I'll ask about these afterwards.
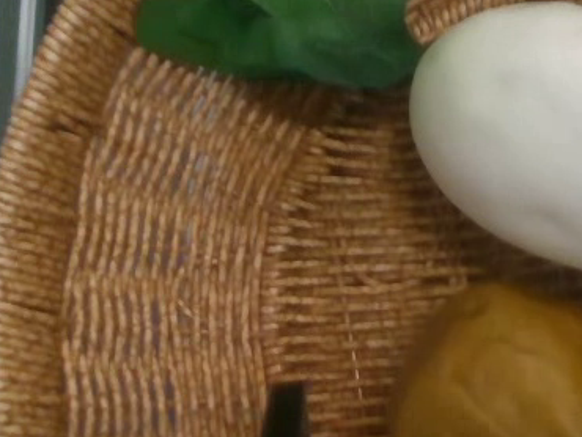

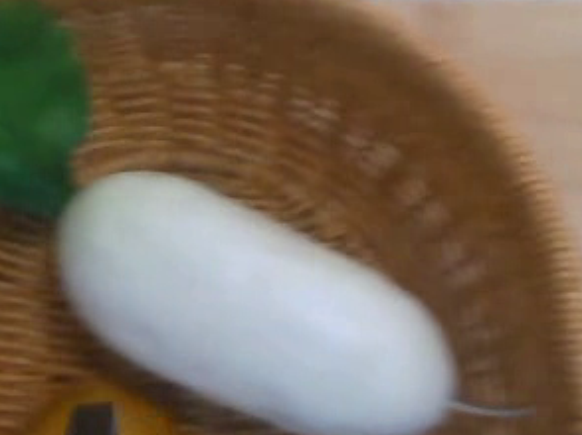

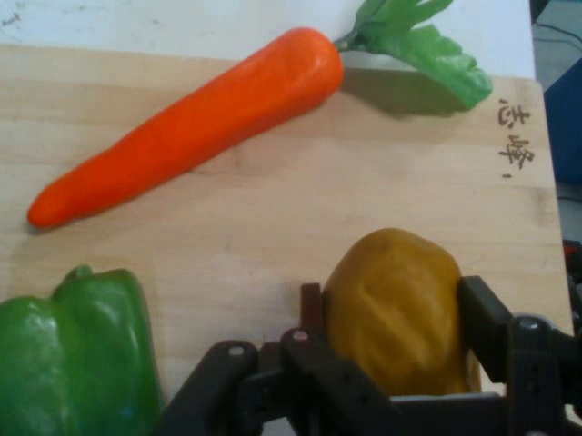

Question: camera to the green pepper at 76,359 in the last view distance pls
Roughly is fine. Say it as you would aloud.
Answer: eight inches

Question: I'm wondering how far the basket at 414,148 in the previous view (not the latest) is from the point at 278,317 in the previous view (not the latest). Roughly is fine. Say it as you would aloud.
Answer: three inches

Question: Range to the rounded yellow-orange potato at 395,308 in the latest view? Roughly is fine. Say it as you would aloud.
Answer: seven inches

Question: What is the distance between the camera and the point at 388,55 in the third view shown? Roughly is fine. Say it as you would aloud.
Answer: twelve inches

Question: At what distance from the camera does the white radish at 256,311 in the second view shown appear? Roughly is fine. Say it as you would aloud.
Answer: fourteen inches

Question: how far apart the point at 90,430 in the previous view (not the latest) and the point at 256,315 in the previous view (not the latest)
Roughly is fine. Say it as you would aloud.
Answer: seven inches

